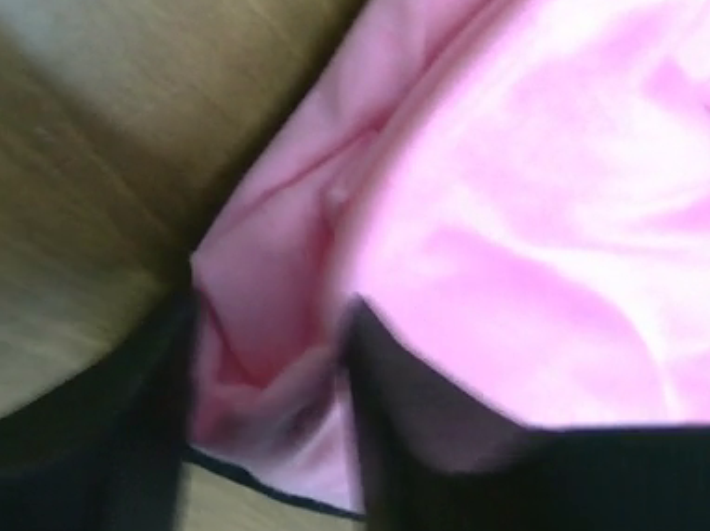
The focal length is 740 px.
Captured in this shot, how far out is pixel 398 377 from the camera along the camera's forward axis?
0.10 metres

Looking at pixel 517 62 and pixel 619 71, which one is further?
pixel 619 71

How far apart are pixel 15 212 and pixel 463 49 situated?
9.3 centimetres

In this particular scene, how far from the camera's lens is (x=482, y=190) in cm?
16.7

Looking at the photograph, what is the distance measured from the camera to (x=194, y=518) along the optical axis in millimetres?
219

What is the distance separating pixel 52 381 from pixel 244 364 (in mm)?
42

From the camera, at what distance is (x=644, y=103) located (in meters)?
0.18

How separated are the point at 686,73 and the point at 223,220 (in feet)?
0.41

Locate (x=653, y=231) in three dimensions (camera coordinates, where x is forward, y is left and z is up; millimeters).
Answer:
(213, -83, 10)

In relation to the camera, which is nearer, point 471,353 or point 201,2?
point 201,2

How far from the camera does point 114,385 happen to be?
9.4 cm

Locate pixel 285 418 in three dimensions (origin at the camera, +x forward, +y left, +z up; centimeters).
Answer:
(14.8, 1.4, -3.0)

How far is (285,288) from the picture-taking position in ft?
0.49

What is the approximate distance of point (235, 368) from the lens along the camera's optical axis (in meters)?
0.15

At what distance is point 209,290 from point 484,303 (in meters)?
0.07

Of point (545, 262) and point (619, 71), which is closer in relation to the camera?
point (619, 71)

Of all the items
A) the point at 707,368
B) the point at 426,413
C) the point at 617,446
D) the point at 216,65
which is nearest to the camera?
the point at 617,446

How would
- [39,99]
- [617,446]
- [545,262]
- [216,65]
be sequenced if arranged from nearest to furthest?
1. [617,446]
2. [39,99]
3. [216,65]
4. [545,262]

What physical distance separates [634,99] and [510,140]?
1.48 inches

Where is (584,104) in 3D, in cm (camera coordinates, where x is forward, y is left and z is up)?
(17.0, -5.2, 3.7)

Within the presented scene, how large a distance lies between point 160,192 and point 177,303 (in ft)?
0.10

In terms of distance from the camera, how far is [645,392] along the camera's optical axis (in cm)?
24.2

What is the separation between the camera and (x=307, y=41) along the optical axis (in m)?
0.16
